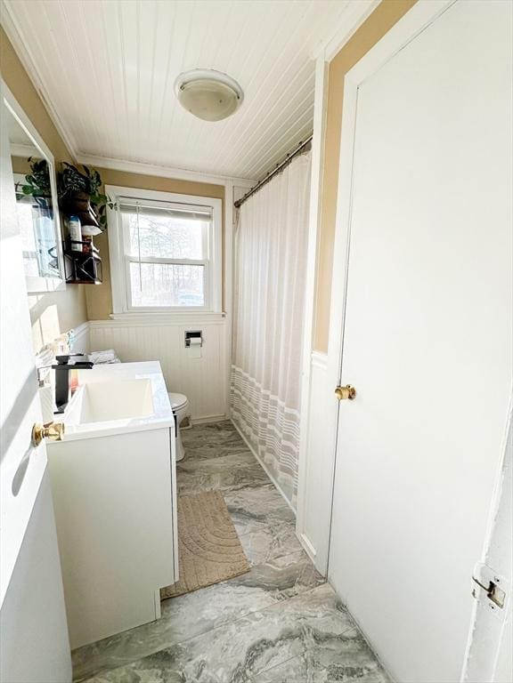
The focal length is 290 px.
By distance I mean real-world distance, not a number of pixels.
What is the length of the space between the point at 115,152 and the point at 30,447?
2.33 m

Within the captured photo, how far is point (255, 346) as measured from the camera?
2436 mm

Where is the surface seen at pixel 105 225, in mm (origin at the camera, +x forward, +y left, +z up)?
(2395, 1233, 949)

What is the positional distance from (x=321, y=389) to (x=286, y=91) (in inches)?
59.3

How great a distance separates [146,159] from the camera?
2.33 meters

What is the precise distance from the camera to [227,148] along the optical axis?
209 cm

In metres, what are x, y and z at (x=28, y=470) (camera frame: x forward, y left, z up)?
(0.67, 0.52, -0.29)

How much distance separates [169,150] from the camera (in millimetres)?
2162

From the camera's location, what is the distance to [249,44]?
121cm

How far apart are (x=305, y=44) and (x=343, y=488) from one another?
188 centimetres

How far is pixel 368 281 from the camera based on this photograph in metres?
1.08

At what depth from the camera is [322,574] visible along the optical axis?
56.2 inches

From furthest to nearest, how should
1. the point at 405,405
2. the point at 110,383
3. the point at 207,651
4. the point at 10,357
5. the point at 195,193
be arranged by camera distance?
the point at 195,193 → the point at 110,383 → the point at 207,651 → the point at 405,405 → the point at 10,357

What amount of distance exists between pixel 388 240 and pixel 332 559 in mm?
1418

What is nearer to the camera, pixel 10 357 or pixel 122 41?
pixel 10 357

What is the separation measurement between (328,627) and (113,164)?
3181mm

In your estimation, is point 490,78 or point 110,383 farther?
point 110,383

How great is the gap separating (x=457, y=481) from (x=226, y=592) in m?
1.17

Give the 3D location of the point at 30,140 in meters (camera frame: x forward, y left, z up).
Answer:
(1.28, 0.99, 0.88)

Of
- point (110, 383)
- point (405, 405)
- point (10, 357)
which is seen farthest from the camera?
point (110, 383)

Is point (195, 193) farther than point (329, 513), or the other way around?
point (195, 193)

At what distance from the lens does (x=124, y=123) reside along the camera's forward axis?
5.94ft

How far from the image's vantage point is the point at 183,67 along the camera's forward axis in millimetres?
1335
